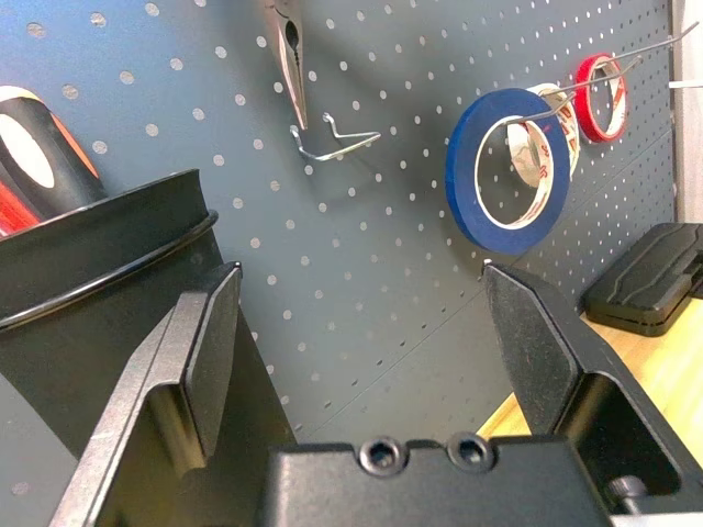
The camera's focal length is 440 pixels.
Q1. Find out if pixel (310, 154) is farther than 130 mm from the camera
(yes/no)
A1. Yes.

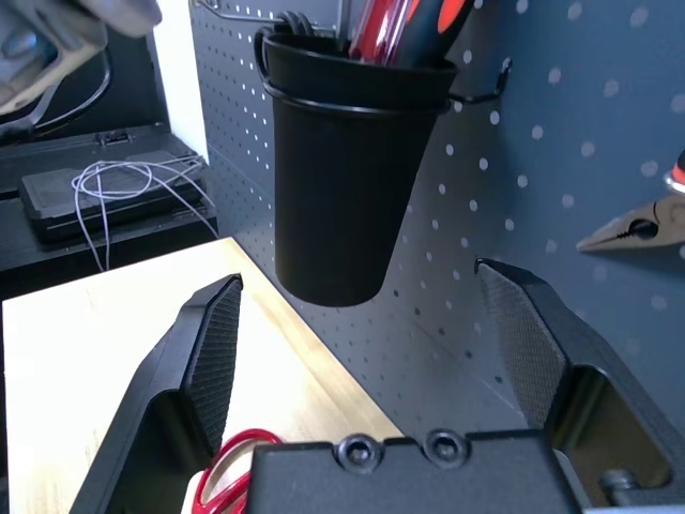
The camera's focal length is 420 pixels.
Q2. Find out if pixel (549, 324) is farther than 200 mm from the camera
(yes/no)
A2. No.

